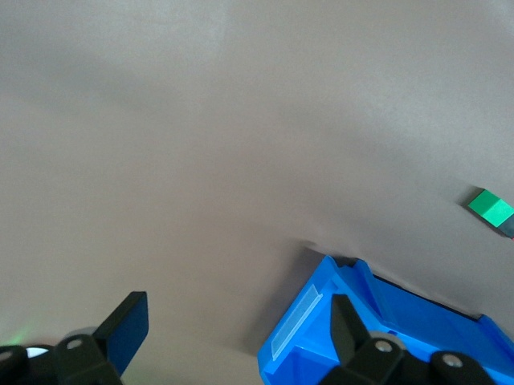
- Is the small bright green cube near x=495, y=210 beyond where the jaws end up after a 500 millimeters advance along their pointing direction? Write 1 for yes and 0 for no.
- 0
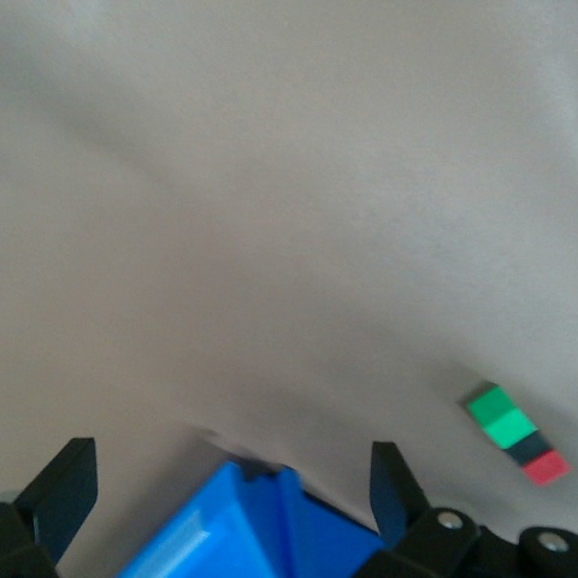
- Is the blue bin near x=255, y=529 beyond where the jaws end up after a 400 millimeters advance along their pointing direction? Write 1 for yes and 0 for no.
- 0
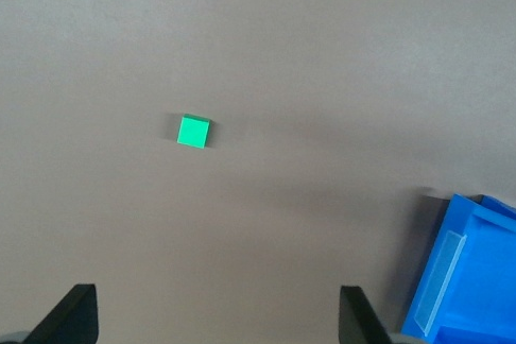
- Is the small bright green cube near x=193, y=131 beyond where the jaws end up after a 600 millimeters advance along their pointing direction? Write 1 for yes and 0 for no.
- 0
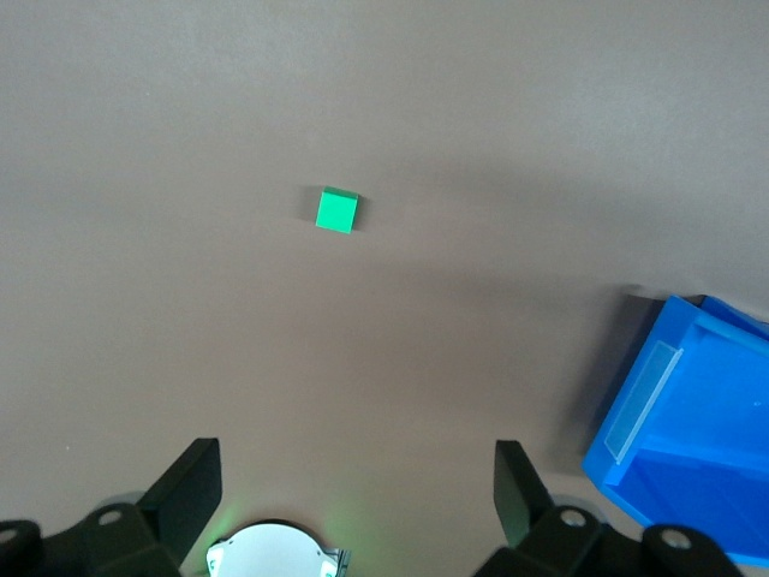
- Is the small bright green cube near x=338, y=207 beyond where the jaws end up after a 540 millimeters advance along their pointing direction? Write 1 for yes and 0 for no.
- 0
